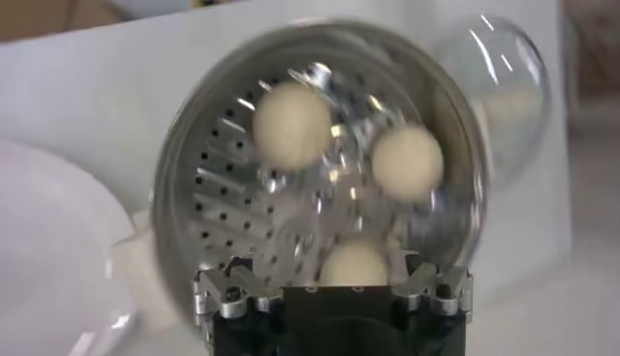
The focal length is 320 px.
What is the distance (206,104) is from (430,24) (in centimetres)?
40.3

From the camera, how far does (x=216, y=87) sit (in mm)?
258

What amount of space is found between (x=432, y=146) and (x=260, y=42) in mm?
190

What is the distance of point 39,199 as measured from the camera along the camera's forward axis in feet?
1.240

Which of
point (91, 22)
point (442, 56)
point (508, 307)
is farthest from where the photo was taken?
point (91, 22)

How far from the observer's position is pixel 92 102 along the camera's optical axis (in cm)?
38.1

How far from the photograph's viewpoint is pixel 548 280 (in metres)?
0.665

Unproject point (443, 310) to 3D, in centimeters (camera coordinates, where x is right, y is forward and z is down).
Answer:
(6.0, 14.6, 5.8)

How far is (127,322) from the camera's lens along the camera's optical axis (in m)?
0.430

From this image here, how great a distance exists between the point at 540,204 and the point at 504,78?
0.861 ft

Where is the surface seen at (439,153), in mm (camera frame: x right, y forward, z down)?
(128, 322, -31)

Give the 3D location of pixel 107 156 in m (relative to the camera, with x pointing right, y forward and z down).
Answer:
(-0.255, 0.393, -0.035)

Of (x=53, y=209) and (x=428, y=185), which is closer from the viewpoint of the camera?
(x=428, y=185)

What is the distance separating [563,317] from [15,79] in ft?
2.969

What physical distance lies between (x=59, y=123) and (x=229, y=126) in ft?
0.789

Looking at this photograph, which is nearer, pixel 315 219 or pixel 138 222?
pixel 315 219

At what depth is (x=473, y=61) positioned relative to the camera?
52.9 cm

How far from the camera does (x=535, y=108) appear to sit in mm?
577

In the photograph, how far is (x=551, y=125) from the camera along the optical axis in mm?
602

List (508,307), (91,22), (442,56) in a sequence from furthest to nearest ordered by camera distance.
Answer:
(91,22) → (508,307) → (442,56)

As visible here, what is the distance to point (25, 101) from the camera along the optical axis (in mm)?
361

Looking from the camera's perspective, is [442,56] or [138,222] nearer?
[138,222]

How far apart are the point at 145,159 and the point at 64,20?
87.4 cm
